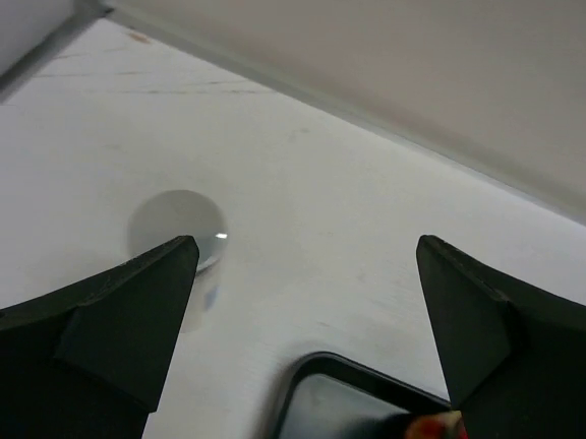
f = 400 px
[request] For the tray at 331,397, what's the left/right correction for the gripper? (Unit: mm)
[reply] Right 17 mm
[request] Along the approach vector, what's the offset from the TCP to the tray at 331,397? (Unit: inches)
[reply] About 0.3 in
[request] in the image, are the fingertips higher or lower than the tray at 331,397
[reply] Higher
